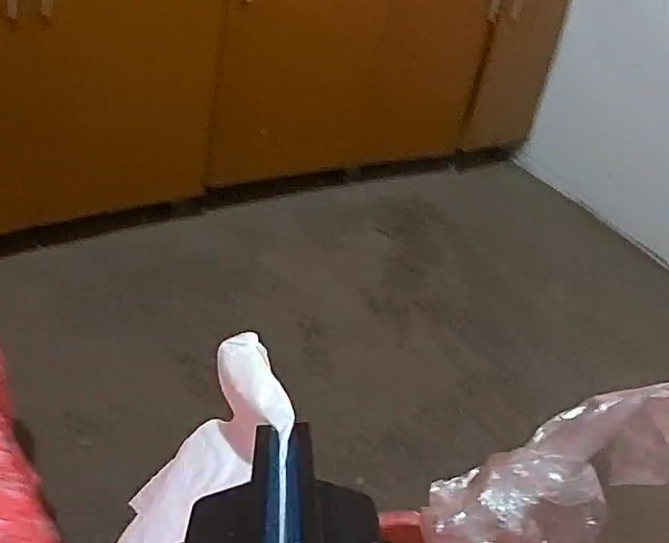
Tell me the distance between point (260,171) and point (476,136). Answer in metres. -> About 0.737 m.
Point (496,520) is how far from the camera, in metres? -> About 0.212 m.
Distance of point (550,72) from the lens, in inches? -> About 69.4 in.
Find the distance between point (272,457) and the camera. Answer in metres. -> About 0.106 m.
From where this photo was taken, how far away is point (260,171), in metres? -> About 1.332 m.
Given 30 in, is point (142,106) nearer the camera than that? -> No.
